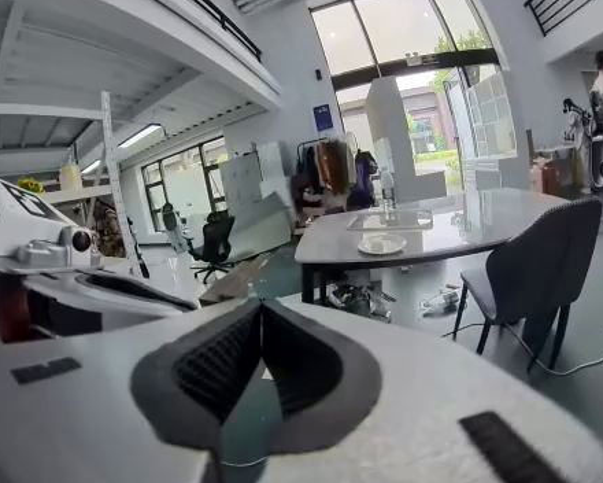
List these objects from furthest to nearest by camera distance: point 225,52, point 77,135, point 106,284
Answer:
point 225,52 → point 77,135 → point 106,284

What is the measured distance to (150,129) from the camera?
238.9 cm

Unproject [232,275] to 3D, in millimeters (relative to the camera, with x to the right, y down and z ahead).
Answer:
(-929, 483, 2761)

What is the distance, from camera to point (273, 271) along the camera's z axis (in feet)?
8.383

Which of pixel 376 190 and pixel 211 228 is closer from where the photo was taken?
pixel 211 228

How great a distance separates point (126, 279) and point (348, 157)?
349.3cm

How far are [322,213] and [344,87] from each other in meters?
2.481

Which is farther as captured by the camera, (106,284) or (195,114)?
(195,114)

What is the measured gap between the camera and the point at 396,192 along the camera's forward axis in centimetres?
227.6

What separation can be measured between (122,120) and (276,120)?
2806mm

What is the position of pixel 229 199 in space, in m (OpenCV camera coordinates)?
(-1.408, -0.799, 3.829)

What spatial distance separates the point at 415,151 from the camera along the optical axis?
3.781 meters

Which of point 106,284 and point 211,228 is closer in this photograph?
point 106,284

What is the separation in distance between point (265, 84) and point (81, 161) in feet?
14.792

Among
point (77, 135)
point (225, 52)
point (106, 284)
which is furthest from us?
point (225, 52)

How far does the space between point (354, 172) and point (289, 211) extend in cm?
126.8

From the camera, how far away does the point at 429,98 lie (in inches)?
132.58

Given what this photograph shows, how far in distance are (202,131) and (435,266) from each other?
475.5 cm

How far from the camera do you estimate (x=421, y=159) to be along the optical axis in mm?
3812

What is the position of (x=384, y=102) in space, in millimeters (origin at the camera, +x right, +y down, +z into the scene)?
(996, -1486, 1951)

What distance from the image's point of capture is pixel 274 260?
2882 millimetres

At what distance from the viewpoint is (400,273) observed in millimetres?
1887

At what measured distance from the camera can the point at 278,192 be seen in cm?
349.5
